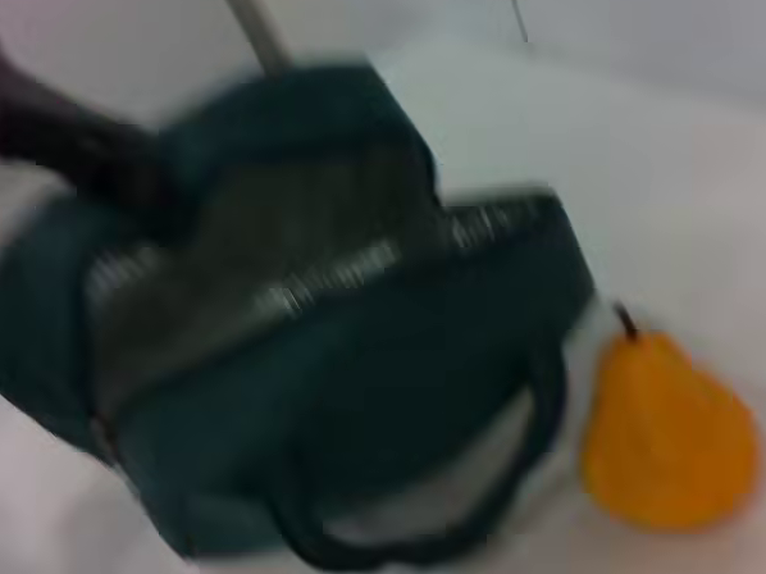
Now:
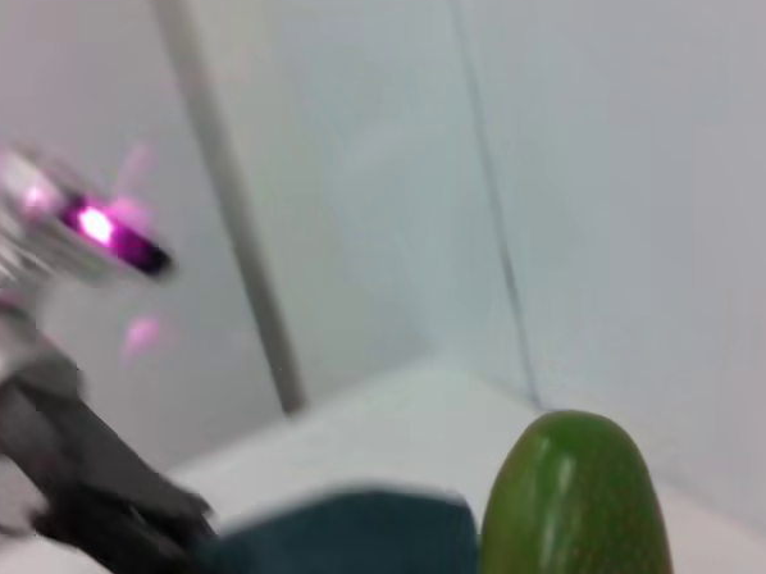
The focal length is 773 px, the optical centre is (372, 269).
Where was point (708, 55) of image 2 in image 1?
out of view
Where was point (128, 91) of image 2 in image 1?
out of view
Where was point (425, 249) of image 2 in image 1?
out of view
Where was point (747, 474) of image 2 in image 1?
[755, 85]
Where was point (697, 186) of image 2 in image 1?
out of view
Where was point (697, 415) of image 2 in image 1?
[701, 36]
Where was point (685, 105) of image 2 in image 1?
out of view
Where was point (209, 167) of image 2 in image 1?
out of view
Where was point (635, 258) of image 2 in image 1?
out of view
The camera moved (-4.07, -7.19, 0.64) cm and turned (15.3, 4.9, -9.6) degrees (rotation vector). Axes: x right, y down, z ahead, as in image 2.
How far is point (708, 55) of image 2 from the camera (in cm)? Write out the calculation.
Same point in image 1: out of view, so can't triangulate
Depth ≈ 39.3 cm
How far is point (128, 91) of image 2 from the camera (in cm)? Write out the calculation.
Same point in image 1: out of view, so can't triangulate
Depth ≈ 118.3 cm
